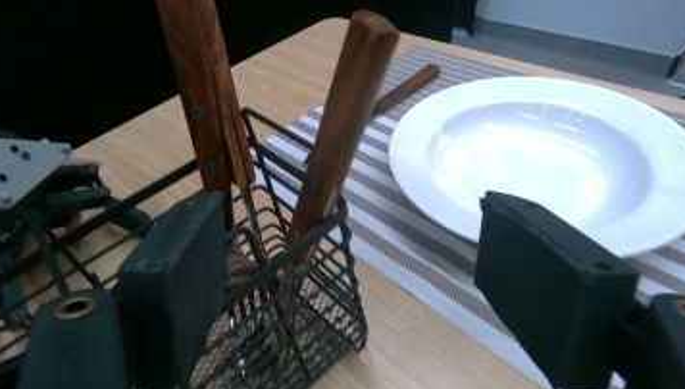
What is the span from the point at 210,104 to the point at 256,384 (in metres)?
0.153

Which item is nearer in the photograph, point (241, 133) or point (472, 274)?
point (241, 133)

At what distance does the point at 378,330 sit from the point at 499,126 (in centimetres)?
22.0

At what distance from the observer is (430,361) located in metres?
0.246

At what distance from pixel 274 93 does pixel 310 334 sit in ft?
1.064

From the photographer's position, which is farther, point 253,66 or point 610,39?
point 610,39

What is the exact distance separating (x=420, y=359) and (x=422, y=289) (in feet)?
0.156

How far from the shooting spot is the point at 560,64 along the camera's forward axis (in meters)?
1.659

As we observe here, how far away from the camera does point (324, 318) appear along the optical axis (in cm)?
26.1

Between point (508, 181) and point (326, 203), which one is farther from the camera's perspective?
point (508, 181)

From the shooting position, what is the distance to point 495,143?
0.373m

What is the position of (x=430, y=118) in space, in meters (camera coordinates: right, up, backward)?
(0.075, 0.066, -0.369)

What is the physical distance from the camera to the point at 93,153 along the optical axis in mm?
454

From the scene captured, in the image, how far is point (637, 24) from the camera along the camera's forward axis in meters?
1.492

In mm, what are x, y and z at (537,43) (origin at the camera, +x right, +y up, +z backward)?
(797, 620, -1765)

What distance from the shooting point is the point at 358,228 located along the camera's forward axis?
32.8 centimetres

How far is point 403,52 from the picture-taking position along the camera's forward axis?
1.767 ft

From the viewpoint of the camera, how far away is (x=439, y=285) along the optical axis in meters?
0.282

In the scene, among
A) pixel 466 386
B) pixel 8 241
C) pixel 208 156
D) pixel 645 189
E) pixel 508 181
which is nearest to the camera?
pixel 208 156

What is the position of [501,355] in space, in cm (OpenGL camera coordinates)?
(9.0, -9.2, -24.4)

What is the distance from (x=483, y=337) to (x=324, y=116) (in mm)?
182

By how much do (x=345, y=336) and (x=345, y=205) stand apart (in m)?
0.123

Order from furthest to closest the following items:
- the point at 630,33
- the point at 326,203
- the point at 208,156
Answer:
1. the point at 630,33
2. the point at 208,156
3. the point at 326,203
